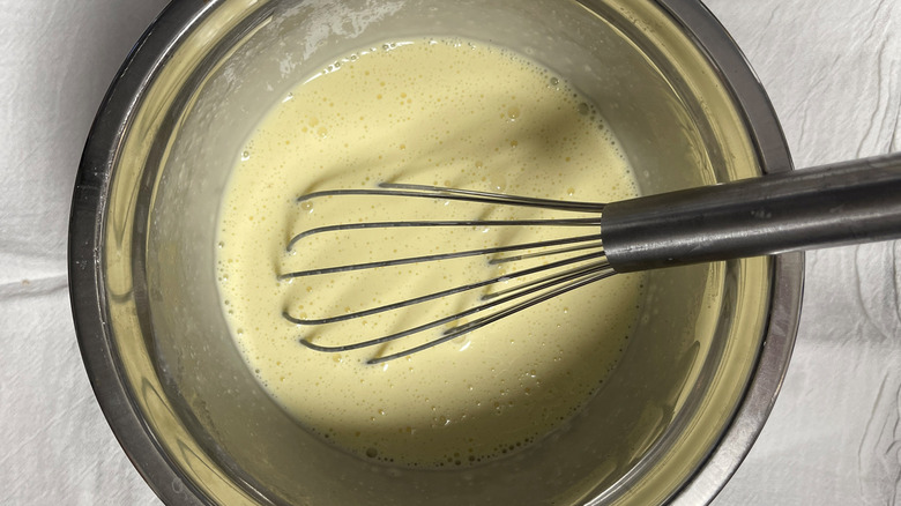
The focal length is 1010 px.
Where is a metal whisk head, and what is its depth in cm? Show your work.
Pixel: (491, 304)
Opposite edges: (278, 278), (602, 248)
Size in pixels = √((602 - 278)² + (278 - 248)²) = 325 px
True size ≈ 12.5 cm
Depth = focal length × true size / size in pixels = 1010 × 12.5 / 325 = 38.8 cm
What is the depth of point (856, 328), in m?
0.398
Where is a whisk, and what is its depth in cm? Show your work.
Pixel: (634, 237)
Opposite edges: (283, 278), (898, 195)
Size in pixels = √((898 - 283)² + (278 - 195)²) = 621 px
True size ≈ 17.6 cm
Depth = focal length × true size / size in pixels = 1010 × 17.6 / 621 = 28.6 cm
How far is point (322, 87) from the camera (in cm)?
40.0
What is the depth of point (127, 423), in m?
0.321
